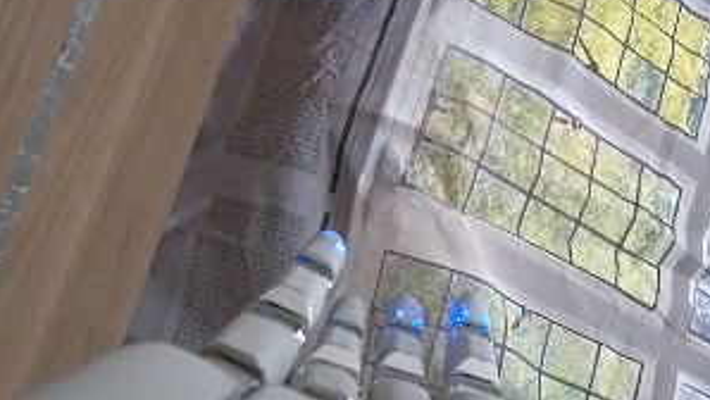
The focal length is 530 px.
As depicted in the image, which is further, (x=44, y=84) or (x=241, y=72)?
(x=241, y=72)

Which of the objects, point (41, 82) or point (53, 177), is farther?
point (53, 177)

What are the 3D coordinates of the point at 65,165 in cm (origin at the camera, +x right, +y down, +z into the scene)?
(-16.4, -1.4, 35.8)

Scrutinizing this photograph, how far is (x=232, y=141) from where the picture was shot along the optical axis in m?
0.58

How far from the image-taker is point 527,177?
56.7cm

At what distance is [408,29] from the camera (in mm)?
599

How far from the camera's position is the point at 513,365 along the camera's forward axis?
49.6 centimetres

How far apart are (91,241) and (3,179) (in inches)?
4.73

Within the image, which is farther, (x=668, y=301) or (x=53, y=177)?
(x=668, y=301)

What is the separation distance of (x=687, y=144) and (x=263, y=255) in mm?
534

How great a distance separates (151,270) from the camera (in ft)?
1.85

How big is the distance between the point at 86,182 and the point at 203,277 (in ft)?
0.61

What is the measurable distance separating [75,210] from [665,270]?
1.975ft

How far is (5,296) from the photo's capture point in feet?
1.08

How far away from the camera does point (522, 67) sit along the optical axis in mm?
601

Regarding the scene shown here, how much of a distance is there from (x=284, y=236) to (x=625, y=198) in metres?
0.39

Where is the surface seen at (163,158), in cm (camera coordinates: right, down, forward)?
(-16.0, -2.8, 51.6)

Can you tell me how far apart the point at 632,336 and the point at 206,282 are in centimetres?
47.1

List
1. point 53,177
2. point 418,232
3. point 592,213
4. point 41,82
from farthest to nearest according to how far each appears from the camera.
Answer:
point 592,213, point 418,232, point 53,177, point 41,82

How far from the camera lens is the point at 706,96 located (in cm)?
65.8

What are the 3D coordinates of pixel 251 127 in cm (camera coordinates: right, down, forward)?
(-9.7, -6.2, 58.1)

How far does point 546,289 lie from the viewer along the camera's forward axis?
0.54 metres

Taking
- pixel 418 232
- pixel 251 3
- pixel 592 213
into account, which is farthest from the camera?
pixel 251 3
